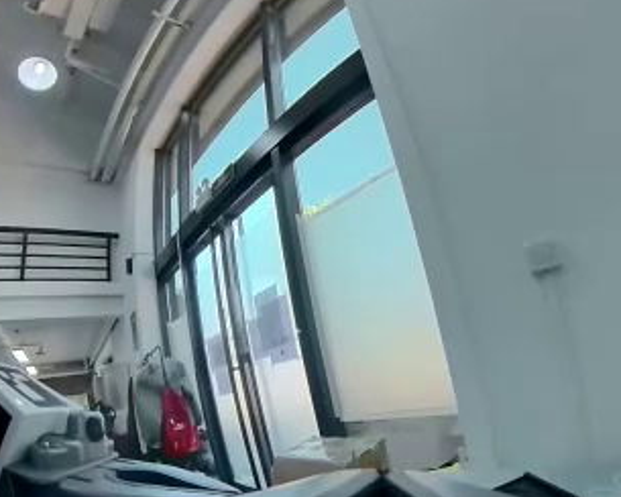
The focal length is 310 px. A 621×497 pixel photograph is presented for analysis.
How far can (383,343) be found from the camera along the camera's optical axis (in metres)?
1.413

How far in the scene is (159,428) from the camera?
7.498 feet

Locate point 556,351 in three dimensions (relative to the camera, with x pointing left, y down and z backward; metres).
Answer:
(-0.653, 0.252, -0.618)

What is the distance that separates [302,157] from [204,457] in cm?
263.9

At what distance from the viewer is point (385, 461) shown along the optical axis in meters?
1.064

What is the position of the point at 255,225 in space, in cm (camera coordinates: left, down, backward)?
(40.4, -17.5, -236.8)

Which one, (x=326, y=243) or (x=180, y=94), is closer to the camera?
(x=326, y=243)

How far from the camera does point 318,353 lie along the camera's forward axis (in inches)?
67.29

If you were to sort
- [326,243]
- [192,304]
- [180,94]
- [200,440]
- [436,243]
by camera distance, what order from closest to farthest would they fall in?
1. [436,243]
2. [326,243]
3. [200,440]
4. [192,304]
5. [180,94]

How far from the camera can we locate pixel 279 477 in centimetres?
115.3

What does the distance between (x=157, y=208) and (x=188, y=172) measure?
91.3 cm

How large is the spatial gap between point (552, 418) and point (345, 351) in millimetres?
1126

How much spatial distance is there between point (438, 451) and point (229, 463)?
2.019 meters

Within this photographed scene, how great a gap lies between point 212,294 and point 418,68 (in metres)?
2.291

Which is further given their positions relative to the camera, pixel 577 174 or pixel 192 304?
pixel 192 304

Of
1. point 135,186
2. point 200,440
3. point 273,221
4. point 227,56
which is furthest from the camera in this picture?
point 135,186

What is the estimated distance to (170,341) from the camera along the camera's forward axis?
3415mm

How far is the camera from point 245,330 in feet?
7.574

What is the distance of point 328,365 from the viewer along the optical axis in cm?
167.2

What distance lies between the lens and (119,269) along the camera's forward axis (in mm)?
4273

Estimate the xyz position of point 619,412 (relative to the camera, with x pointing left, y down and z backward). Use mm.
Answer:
(-773, 384, -448)

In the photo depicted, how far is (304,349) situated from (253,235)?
3.243ft
